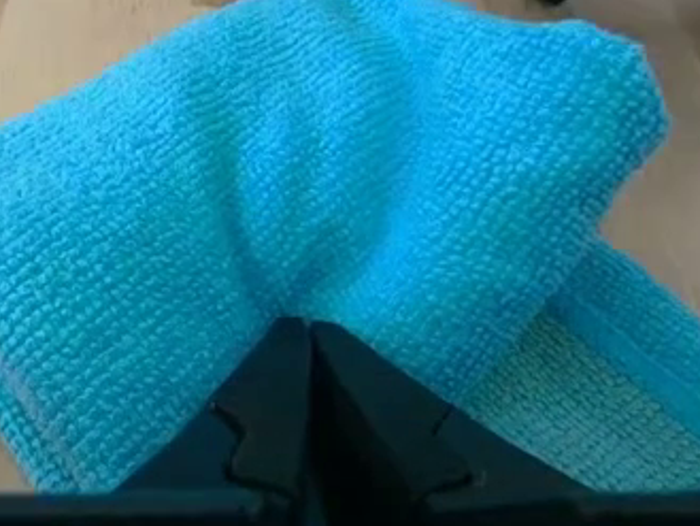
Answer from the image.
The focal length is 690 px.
Depth-wise, of the surface at [562, 297] and the surface at [671, 226], the nearer is the surface at [562, 297].
The Euclidean distance from the surface at [671, 226] to the surface at [607, 463] measures 5.8 cm.
The depth at the surface at [420, 331] is 10.4 cm.
The range from the camera to the surface at [615, 99] is 11.1 cm.
Measured point to point, the surface at [541, 179] and the surface at [358, 116] are 3.1 cm apart.
